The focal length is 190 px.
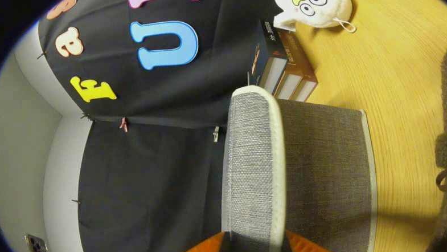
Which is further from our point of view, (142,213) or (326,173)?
(142,213)

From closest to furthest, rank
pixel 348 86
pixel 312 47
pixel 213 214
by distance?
pixel 348 86 → pixel 312 47 → pixel 213 214

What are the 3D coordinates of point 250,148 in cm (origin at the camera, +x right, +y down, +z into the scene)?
(2.0, 2.0, 13.8)

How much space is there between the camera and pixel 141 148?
3.886 ft

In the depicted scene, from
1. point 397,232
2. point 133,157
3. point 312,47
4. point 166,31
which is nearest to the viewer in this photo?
point 397,232

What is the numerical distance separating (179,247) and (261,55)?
44.01 inches

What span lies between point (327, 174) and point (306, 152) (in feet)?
0.12

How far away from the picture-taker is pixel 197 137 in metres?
1.20

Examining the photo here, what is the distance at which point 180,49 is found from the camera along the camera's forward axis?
0.76 metres

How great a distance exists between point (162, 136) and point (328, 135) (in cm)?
115.6

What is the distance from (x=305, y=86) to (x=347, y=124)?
185 millimetres

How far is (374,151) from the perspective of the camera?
0.18 m

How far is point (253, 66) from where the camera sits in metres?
0.48

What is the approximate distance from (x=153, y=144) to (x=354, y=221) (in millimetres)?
1212

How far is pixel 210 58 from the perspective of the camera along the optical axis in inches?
31.43

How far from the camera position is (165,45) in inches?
29.04

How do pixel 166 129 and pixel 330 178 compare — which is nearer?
pixel 330 178

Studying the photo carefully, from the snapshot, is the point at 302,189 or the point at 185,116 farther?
the point at 185,116

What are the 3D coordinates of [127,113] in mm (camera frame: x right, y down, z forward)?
(-704, -130, 1240)

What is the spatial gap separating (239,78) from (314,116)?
74.0 cm

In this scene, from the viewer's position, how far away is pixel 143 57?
80.1cm

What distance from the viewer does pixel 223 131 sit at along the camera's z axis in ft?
3.93

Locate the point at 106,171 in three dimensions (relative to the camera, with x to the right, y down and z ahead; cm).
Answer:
(-86.1, 32.0, 111.6)
